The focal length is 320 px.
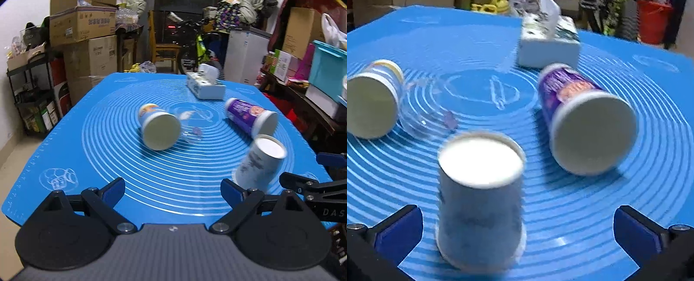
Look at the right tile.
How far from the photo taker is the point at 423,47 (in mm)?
515

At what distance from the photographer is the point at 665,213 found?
10.53 inches

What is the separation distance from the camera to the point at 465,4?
147.2 cm

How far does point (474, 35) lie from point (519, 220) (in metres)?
0.453

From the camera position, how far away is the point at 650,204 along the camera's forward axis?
0.909 feet

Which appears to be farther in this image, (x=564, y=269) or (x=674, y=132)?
(x=674, y=132)

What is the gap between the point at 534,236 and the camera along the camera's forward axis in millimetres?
241

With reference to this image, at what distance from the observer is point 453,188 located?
0.179 m

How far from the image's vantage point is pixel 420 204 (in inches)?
10.05

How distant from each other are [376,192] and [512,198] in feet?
0.453

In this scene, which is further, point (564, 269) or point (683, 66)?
point (683, 66)

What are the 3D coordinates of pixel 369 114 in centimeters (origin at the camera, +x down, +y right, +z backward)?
(-2.5, -14.8, -30.0)

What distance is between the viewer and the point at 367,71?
304mm

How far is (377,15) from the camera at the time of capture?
3.533ft

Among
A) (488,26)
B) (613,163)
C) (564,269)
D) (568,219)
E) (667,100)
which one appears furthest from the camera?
(488,26)

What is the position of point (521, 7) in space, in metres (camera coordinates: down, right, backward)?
(-0.790, 0.006, -1.841)

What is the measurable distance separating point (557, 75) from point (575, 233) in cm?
16.6

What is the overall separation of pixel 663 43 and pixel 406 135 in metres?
2.060

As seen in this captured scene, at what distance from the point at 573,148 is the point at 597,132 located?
0.026m

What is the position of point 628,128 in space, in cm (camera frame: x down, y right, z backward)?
(-1.0, 9.6, -28.1)

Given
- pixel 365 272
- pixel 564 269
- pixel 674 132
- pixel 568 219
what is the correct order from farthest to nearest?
pixel 674 132
pixel 568 219
pixel 564 269
pixel 365 272

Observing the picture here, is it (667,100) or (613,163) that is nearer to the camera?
(613,163)

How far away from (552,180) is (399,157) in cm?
14.5
